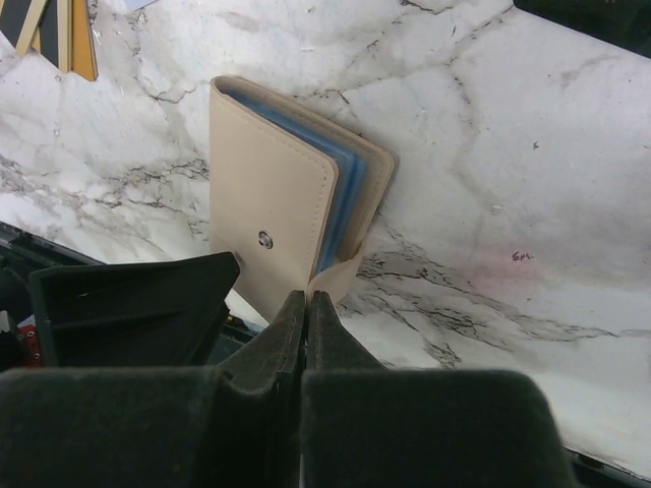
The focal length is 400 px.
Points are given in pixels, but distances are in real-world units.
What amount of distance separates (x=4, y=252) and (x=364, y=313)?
41.6cm

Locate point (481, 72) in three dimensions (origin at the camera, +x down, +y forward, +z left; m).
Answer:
(-0.054, 0.124, -0.048)

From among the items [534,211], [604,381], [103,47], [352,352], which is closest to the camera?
[352,352]

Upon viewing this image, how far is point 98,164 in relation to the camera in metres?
0.25

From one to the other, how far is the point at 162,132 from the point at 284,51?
9.1cm

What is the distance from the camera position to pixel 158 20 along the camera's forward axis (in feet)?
0.56

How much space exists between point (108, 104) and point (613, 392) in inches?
11.11

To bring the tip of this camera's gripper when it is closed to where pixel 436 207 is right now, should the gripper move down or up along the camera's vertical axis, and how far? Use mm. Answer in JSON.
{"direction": "up", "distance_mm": 35}

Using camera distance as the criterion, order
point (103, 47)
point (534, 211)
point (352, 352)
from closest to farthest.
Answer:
1. point (352, 352)
2. point (534, 211)
3. point (103, 47)

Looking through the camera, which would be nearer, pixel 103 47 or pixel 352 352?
pixel 352 352

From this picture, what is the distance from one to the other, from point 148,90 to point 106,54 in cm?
2.7

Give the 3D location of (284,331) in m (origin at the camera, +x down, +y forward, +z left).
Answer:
(0.021, 0.100, 0.011)

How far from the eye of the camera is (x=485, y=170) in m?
0.14

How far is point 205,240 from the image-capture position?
0.24 metres

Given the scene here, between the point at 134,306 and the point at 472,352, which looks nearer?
the point at 134,306

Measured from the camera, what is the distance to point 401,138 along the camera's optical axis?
0.15m

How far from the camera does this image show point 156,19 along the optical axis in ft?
0.56

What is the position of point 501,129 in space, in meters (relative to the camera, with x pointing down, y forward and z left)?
(-0.038, 0.130, -0.057)

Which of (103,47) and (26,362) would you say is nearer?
(26,362)

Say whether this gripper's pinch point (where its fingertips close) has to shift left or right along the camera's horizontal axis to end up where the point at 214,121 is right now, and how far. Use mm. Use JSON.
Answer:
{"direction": "left", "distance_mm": 40}

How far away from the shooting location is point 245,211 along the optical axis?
0.17 metres

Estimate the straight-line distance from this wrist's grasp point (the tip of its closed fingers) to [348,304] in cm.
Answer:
6.9

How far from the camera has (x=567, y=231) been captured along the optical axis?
0.455ft

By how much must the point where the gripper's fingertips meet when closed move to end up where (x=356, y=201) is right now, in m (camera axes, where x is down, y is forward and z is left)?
(-0.038, 0.013, -0.017)

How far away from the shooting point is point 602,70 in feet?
0.36

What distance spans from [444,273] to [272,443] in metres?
0.13

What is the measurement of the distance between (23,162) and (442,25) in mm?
317
